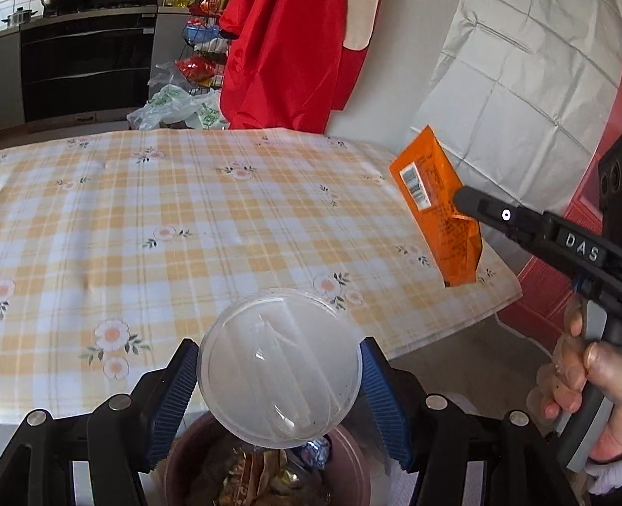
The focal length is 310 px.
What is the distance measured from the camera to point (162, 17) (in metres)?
1.25

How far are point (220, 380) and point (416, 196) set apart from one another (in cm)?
19.8

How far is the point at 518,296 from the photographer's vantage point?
552 millimetres

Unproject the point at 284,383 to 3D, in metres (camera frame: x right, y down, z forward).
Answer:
(-0.009, 0.051, 0.111)

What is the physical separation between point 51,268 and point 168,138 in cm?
40.0

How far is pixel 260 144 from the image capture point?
65.9cm

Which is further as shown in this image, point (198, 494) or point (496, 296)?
point (496, 296)

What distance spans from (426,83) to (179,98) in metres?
0.99

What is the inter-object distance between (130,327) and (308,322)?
9.29 inches

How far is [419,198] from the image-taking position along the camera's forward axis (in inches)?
9.12

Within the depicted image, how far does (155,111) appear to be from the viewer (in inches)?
41.77

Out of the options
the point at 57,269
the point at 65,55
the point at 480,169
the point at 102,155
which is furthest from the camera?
the point at 65,55

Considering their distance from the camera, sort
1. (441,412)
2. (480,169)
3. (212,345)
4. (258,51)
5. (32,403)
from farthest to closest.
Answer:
(480,169) → (258,51) → (32,403) → (212,345) → (441,412)

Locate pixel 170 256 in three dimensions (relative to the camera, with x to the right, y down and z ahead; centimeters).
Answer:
(-17.4, 0.4, 35.2)

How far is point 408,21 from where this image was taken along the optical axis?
2.043ft

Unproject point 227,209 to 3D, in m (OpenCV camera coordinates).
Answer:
(-0.126, -0.067, 0.452)

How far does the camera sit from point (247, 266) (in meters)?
0.38

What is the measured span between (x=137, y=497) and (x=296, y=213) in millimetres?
475

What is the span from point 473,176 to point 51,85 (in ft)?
7.43

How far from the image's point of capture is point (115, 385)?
0.22 m

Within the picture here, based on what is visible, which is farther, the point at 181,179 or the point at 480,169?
the point at 480,169

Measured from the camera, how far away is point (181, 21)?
4.331 ft

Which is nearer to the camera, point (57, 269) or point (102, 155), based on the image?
point (57, 269)
